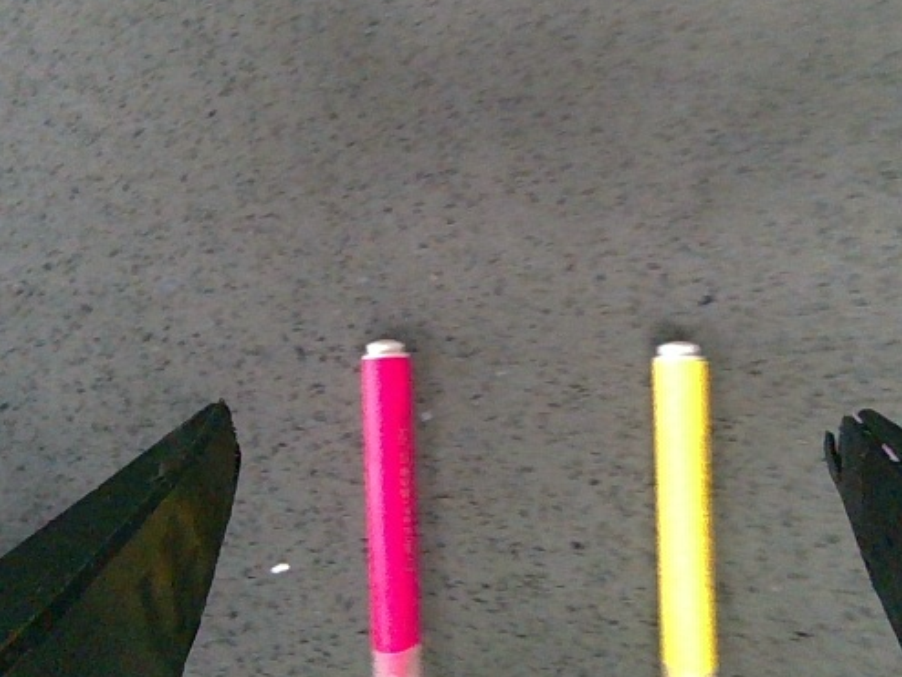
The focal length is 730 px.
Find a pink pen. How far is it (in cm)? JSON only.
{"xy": [386, 371], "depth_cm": 24.5}
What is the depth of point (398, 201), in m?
0.267
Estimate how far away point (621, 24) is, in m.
0.265
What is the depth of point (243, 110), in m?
0.283
